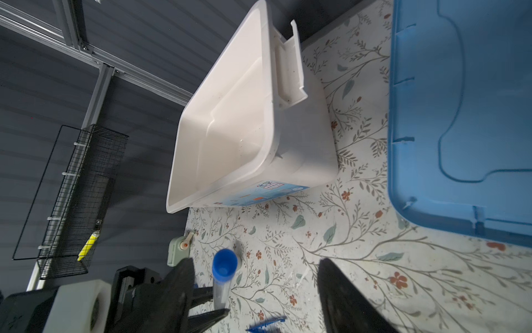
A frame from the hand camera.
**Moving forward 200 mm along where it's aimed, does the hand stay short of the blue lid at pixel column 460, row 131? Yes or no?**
No.

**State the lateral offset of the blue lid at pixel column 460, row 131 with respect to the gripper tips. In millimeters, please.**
Right 214 mm.

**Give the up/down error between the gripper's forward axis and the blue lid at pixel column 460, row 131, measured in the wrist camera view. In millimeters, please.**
Up 28 mm.

